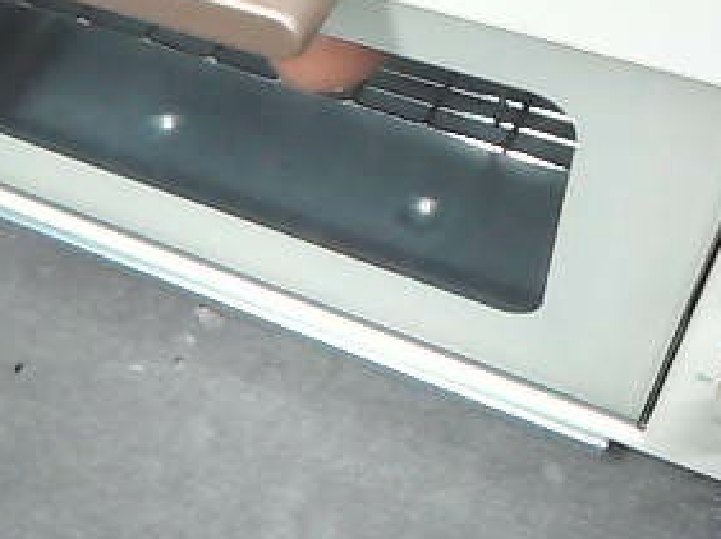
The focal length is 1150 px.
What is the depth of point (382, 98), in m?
0.400
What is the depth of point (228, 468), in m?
0.373
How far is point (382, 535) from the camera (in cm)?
35.5
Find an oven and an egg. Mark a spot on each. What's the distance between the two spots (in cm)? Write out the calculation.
Oven: at (637, 210), depth ≈ 25.0 cm
Egg: at (325, 67), depth ≈ 26.7 cm
Gap across the image ≈ 7.4 cm
Depth gap = 26.7 − 25.0 = 1.7 cm
Distance = √(gap across the image² + depth gap²) = √(7.4² + 1.7²) = 7.6 cm
